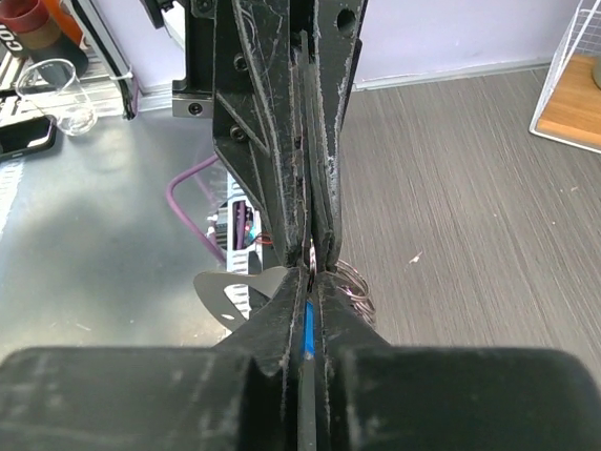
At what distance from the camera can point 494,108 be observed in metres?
0.626

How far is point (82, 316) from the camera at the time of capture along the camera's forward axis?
51.9 cm

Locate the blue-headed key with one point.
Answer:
(308, 333)

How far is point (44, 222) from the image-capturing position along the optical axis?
60.6 centimetres

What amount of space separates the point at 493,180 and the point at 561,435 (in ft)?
1.931

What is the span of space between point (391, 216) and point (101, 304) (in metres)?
0.390

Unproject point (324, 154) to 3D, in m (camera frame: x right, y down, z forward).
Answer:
(0.008, -0.023, 0.134)

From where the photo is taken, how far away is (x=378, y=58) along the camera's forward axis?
0.706m

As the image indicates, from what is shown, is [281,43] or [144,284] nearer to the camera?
[281,43]

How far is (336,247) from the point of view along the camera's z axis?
136mm

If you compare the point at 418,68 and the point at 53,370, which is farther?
the point at 418,68

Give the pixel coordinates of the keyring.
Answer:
(353, 288)

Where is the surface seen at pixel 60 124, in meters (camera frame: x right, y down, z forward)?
(-0.396, -0.167, 0.694)

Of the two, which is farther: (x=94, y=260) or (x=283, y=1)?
(x=94, y=260)

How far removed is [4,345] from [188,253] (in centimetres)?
24.4

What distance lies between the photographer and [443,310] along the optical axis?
1.547ft

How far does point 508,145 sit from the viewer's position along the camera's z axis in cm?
58.6

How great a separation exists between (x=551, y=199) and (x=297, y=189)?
52.1 cm

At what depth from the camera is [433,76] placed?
0.680 meters
